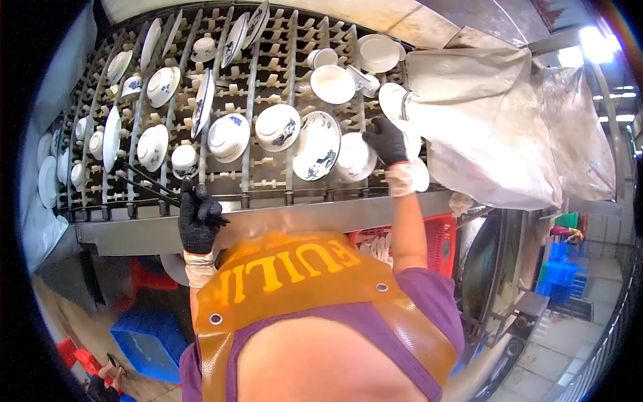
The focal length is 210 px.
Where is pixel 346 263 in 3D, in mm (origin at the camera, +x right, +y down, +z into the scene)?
(13, 82, 257)

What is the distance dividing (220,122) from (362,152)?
324 mm

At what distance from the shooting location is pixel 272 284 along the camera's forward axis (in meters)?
0.208

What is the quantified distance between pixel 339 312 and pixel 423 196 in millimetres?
604

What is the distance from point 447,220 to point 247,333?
3.001 ft

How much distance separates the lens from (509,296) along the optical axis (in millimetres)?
1285

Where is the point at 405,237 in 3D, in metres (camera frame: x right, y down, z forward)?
(0.137, 0.076, 0.387)

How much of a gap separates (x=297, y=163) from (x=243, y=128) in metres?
0.158

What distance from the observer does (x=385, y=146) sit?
1.420 feet

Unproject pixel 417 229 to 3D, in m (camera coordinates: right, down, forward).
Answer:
(0.165, 0.062, 0.393)

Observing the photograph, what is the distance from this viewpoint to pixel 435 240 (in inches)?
35.32

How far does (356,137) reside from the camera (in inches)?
18.63

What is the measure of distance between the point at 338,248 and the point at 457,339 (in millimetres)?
199

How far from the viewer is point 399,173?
0.388 m

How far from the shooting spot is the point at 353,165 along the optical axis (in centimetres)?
46.5

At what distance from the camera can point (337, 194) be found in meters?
0.533

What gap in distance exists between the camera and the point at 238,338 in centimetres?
14.4
